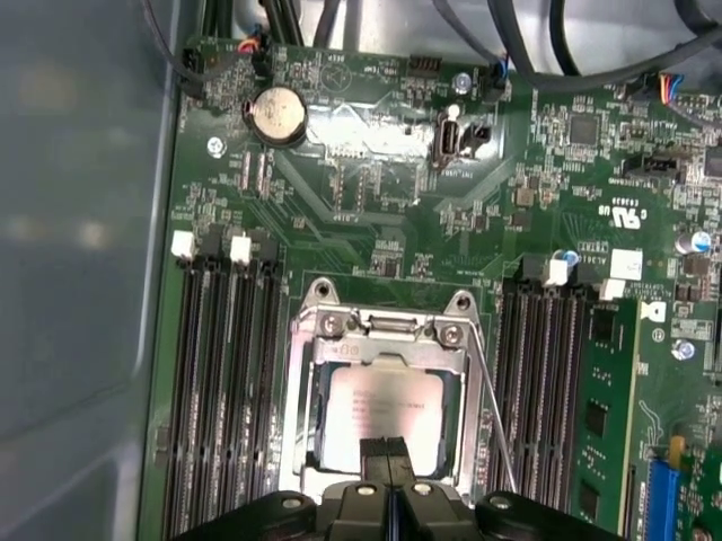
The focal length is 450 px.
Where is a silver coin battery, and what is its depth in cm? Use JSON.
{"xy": [276, 114], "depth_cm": 17.0}
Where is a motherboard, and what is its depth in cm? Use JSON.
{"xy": [372, 225], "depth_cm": 17.7}
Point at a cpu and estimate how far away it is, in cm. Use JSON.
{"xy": [379, 411], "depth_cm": 16.8}
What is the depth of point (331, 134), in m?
0.177
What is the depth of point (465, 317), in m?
0.175
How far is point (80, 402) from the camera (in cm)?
13.0
